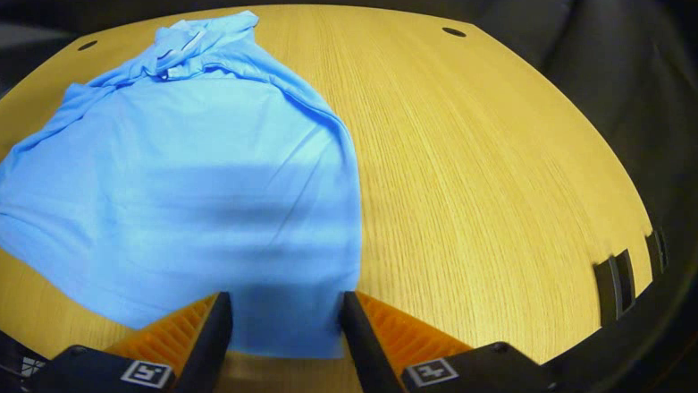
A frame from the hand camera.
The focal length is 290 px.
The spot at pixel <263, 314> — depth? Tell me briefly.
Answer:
I'd say 5.7 in.
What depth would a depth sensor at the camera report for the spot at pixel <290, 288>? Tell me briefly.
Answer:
Around 6.2 in.
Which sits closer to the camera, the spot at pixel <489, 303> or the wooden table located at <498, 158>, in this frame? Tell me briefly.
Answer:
The spot at pixel <489, 303> is closer.
